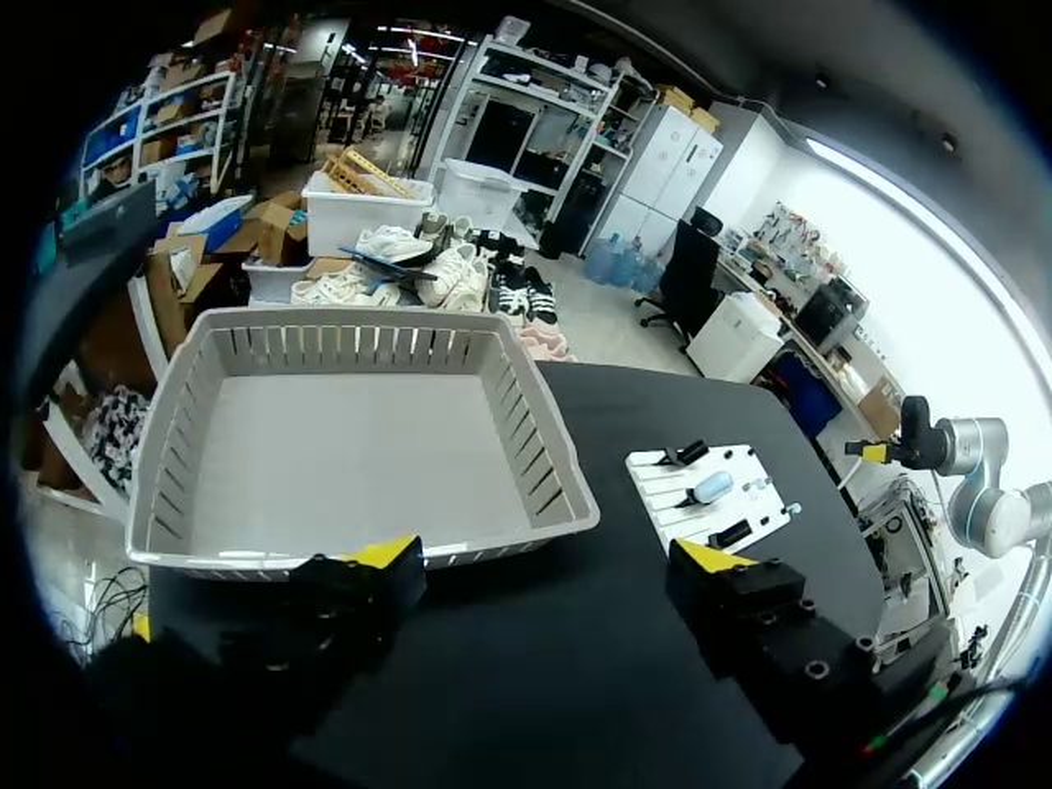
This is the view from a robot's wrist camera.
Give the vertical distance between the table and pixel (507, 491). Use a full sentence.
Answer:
Measured up from the table, pixel (507, 491) is at 0.000 m.
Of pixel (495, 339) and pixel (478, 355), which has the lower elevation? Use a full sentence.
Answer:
Of pixel (495, 339) and pixel (478, 355), pixel (478, 355) is lower.
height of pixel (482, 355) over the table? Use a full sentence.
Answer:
Pixel (482, 355) is 0.028 m above the table.
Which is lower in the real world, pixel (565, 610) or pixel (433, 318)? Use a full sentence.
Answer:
The one that's lower is pixel (565, 610).
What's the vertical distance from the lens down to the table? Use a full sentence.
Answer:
The camera is 0.271 m above the table.
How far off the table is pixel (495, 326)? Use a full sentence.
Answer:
Measured up from the table, pixel (495, 326) is at 0.068 m.
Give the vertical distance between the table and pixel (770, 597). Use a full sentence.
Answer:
Measured up from the table, pixel (770, 597) is at 0.225 m.
